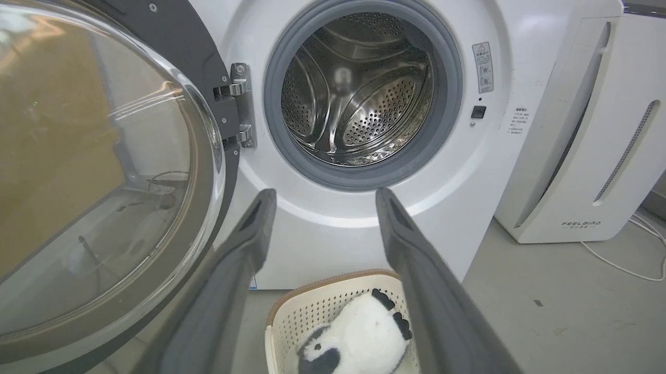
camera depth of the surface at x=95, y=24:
209 mm
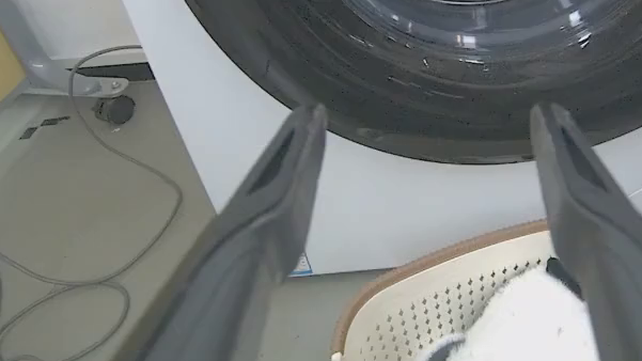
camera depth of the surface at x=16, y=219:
968 mm
